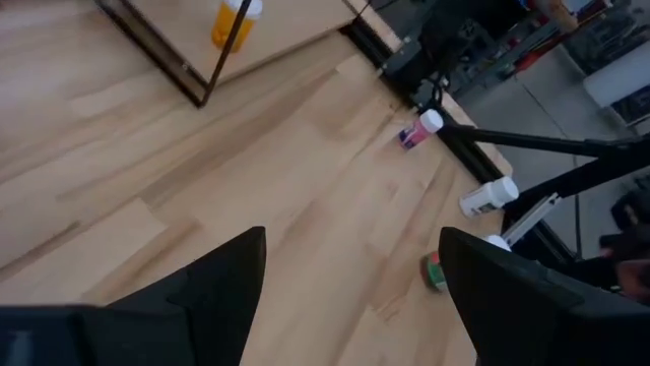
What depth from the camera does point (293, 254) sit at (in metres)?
0.39

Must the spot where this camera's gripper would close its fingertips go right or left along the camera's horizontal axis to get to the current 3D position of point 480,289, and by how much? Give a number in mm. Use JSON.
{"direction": "right", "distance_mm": 29}

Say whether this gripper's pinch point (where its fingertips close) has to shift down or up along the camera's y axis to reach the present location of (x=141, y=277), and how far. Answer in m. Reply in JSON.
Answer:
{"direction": "down", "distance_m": 0.063}

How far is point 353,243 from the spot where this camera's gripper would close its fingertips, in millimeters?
348

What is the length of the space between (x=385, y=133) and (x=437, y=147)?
0.489 feet

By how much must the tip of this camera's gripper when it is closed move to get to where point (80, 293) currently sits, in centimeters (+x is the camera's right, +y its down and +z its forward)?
(-21.3, 6.9, 15.8)

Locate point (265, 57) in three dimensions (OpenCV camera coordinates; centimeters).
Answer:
(-8.5, -17.7, 45.1)

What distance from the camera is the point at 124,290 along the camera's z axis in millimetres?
285

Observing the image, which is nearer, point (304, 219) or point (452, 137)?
point (304, 219)

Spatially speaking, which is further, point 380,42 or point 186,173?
point 380,42

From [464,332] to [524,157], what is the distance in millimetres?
3111

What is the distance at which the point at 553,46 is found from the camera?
430.7cm

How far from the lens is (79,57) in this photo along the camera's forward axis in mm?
354

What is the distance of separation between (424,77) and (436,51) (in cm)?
6.3

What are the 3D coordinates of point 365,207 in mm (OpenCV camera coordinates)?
(57, 32, 493)

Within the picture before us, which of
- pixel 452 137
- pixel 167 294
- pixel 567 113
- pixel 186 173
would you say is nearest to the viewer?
pixel 167 294

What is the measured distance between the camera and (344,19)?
2.030 ft

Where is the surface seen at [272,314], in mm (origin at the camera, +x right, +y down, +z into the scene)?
(-58, 136, 348)

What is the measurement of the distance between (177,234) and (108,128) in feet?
0.43

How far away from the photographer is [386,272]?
0.46 m

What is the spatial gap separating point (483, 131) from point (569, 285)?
2.202ft

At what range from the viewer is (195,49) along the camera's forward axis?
38.8 centimetres

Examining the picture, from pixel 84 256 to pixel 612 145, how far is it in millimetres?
777

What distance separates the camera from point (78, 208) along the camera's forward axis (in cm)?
29.3

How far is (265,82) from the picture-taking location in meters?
0.49

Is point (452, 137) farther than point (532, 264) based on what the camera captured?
Yes

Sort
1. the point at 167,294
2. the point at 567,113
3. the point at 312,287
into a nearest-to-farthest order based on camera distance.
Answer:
the point at 167,294, the point at 312,287, the point at 567,113
